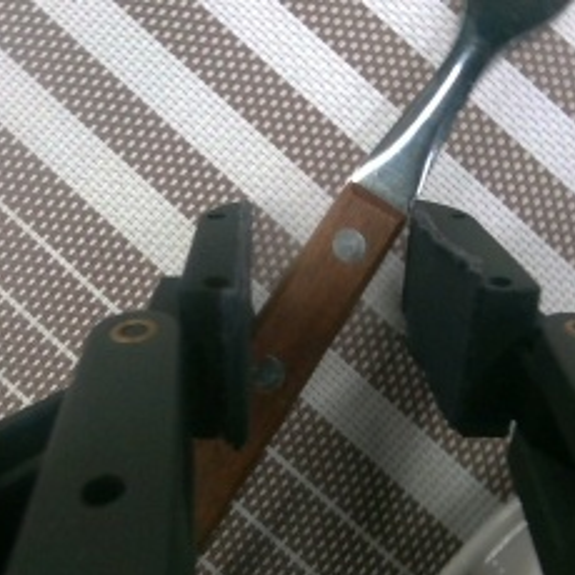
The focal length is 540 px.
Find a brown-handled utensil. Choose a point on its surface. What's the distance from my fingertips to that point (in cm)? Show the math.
Where the fingertips would meet: at (319, 276), depth ≈ 10.8 cm
Brown-handled utensil: at (308, 308), depth ≈ 9.5 cm
Forward = object depth - fingertip depth = 9.5 - 10.8 = -1.3 cm
Right of the fingertips ≈ -0.2 cm
Down from the fingertips ≈ 0.6 cm
Straight-line distance = √(forward² + right² + down²) = √((-1.3)² + (-0.2)² + 0.6²) = 1.4 cm
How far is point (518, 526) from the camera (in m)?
0.106
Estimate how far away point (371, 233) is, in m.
0.096
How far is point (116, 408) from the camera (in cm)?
6.0
